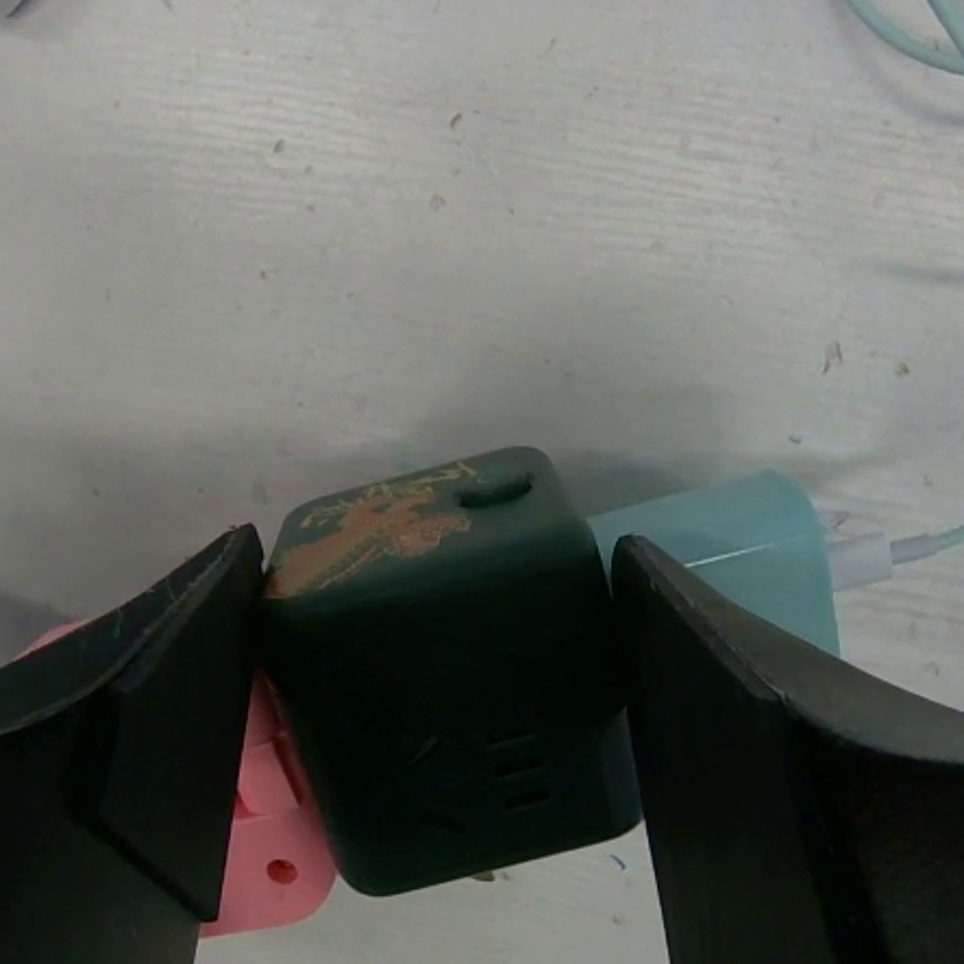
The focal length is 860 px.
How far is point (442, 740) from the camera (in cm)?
13.3
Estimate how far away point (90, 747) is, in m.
0.076
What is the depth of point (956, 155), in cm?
17.8
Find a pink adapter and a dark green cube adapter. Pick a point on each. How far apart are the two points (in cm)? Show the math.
Pink adapter: at (279, 878), depth ≈ 16.1 cm
Dark green cube adapter: at (442, 636), depth ≈ 12.9 cm
Difference across the image ≈ 6.1 cm
Depth difference = 16.1 − 12.9 = 3.2 cm
Distance = √(difference across the image² + depth difference²) = √(6.1² + 3.2²) = 6.9 cm
